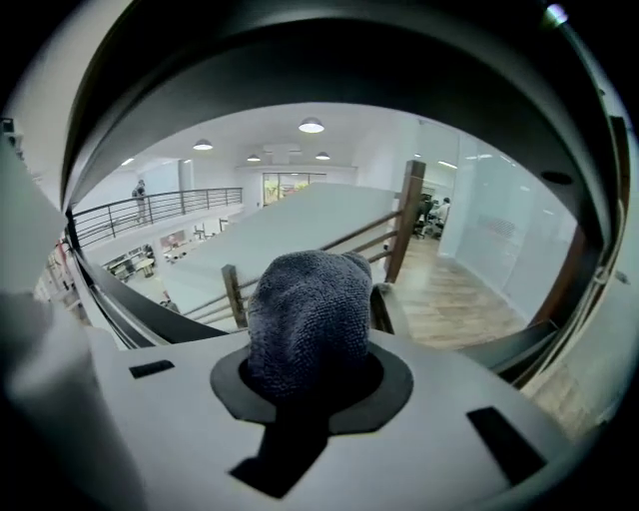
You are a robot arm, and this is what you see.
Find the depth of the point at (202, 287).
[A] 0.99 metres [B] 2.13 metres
B

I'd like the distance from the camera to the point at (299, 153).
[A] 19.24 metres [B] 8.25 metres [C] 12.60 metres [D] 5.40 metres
D

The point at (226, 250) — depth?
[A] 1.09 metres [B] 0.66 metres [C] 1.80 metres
C

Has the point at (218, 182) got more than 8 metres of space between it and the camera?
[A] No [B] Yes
A

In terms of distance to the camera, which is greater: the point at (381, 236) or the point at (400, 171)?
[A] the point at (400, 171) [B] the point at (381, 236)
A

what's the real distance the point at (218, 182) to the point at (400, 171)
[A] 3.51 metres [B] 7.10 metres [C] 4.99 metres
B

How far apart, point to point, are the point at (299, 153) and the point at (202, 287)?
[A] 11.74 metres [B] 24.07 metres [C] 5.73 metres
C

